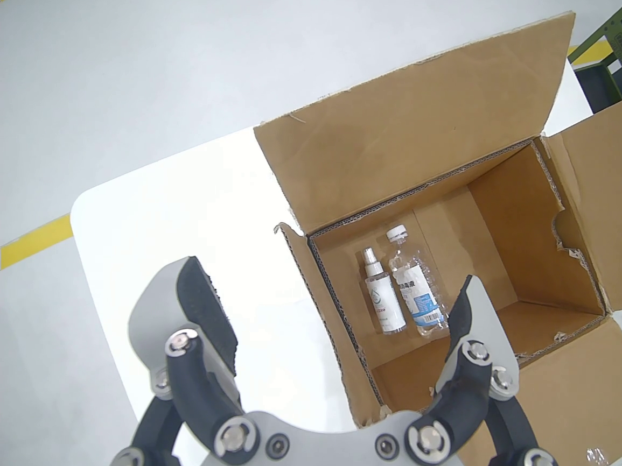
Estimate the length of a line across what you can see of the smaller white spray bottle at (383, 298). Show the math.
True size ≈ 13.8 cm
Opposite edges: (366, 248), (395, 331)
Apparent size = √((395 − 366)² + (331 − 248)²) = 88 px
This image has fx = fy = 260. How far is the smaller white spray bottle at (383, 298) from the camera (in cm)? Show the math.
Distance = focal length × true size / apparent size = 260 × 13.8 / 88 = 40.8 cm
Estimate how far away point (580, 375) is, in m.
0.27
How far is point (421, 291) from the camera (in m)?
0.38
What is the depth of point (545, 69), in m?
0.23
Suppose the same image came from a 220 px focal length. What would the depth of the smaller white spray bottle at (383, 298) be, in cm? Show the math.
Distance = focal length × true size / apparent size = 220 × 13.8 / 88 = 34.5 cm
